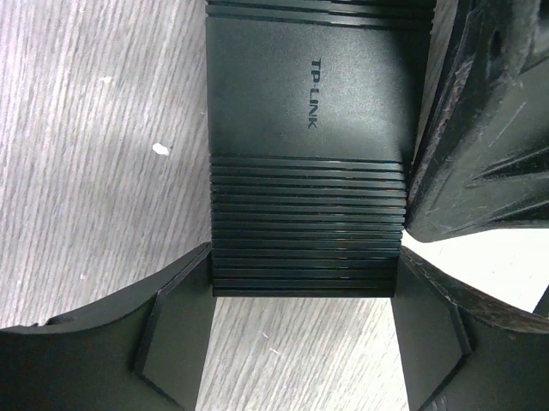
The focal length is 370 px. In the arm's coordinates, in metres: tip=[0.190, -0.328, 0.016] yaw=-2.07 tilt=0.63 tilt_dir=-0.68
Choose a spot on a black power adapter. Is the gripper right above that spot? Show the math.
Black power adapter: pixel (317, 63)
Spot straight below the gripper: (300, 251)
Gap right in the picture ≈ 0.003 m
Gap up in the picture ≈ 0.069 m
Picture right, in the arm's axes = (cos(yaw), sin(yaw)) = (cos(-2.07), sin(-2.07)) = (-0.479, -0.878)
Picture up, in the arm's axes = (-sin(yaw), cos(yaw)) = (0.878, -0.479)
Move = gap right × picture right + gap up × picture up = 0.003 × (-0.479, -0.878) + 0.069 × (0.878, -0.479) = (0.059, -0.036) m
Target = tip + move = (0.190, -0.328) + (0.059, -0.036) = (0.249, -0.364) m
Distance to move = √(0.059² + (-0.036)²) = 0.069 m
Lined up (within 0.02 m)? 0.069 ≥ 0.02, so no
